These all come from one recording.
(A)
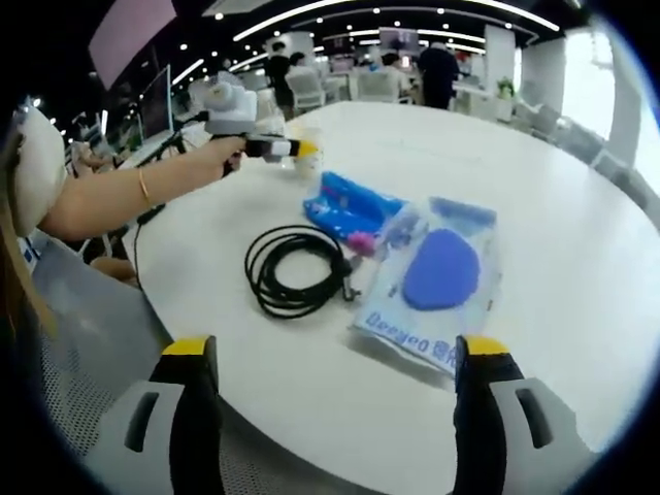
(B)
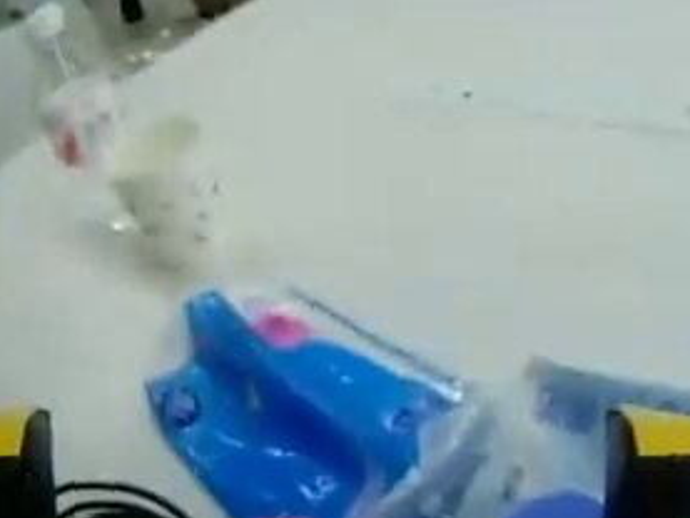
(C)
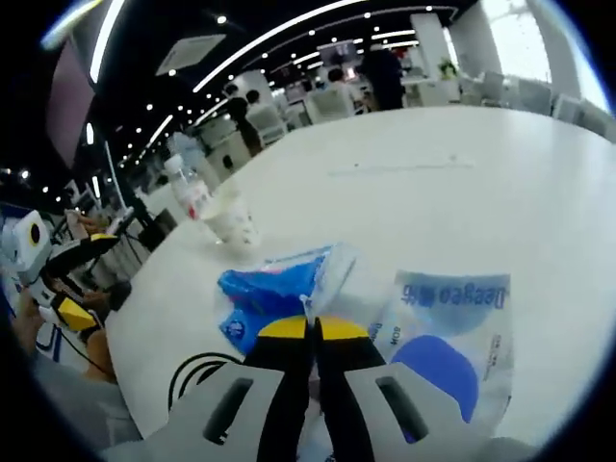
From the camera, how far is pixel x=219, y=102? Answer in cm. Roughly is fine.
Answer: around 401 cm
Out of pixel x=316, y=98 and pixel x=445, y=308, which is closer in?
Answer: pixel x=445, y=308
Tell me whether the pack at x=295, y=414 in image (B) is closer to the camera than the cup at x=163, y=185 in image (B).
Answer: yes
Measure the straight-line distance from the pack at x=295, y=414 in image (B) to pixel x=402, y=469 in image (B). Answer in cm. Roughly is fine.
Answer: around 5 cm
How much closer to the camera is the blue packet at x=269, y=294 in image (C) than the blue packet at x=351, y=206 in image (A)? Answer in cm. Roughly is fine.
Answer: 15 cm
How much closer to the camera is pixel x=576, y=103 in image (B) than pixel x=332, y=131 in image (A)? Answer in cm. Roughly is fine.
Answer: 21 cm
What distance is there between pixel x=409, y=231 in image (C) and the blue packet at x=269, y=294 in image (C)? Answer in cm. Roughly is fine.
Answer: around 16 cm
